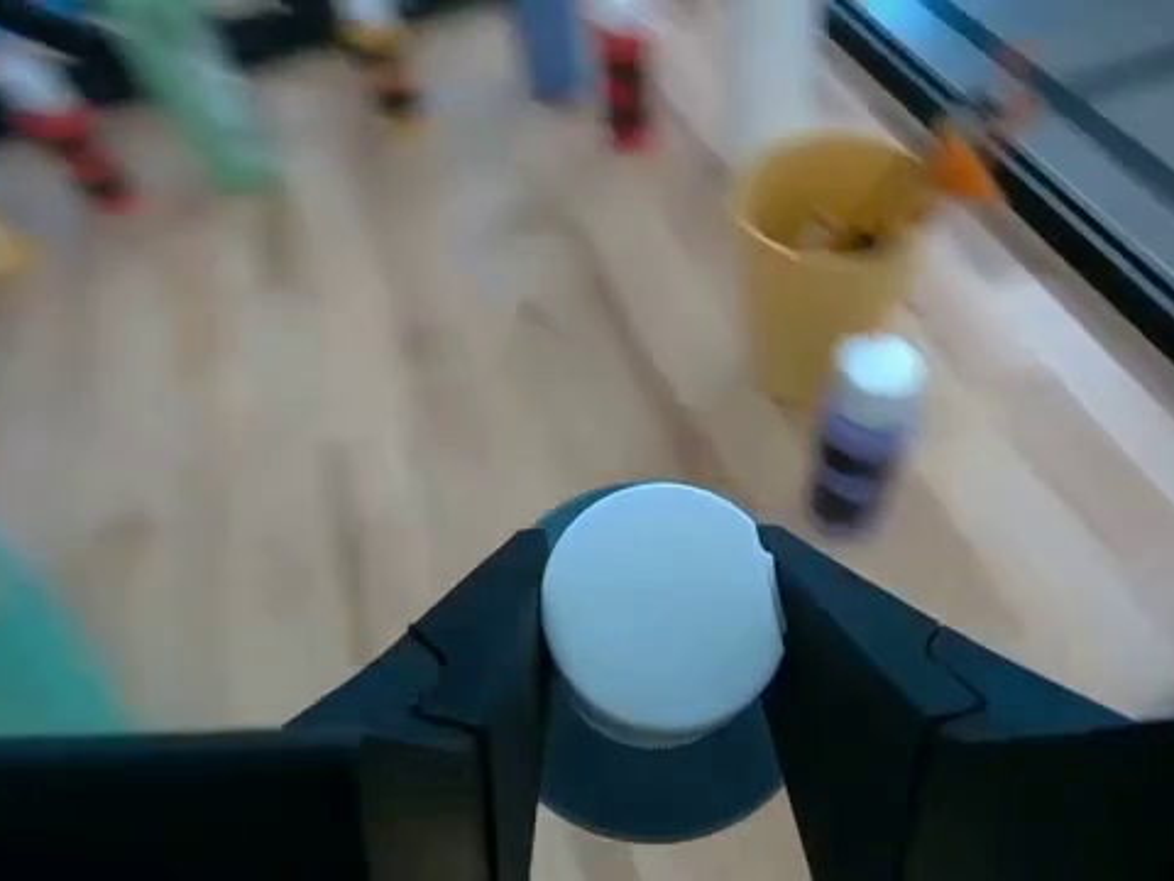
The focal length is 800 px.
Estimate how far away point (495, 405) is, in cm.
41.2
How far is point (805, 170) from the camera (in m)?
0.348
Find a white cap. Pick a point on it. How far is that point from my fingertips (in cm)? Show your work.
Where the fingertips would meet: at (666, 574), depth ~ 10.9 cm
White cap: at (656, 588), depth ~ 8.5 cm
Ahead = object depth - fingertip depth = 8.5 - 10.9 = -2.4 cm
Right of the fingertips ~ -0.3 cm
Down from the fingertips ~ -0.2 cm
Straight-line distance = sqrt(ahead**2 + right**2 + down**2) = sqrt((-2.4)**2 + (-0.3)**2 + (-0.2)**2) = 2.4 cm
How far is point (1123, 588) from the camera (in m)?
0.316
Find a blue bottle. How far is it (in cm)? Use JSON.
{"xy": [553, 35], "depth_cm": 53.3}
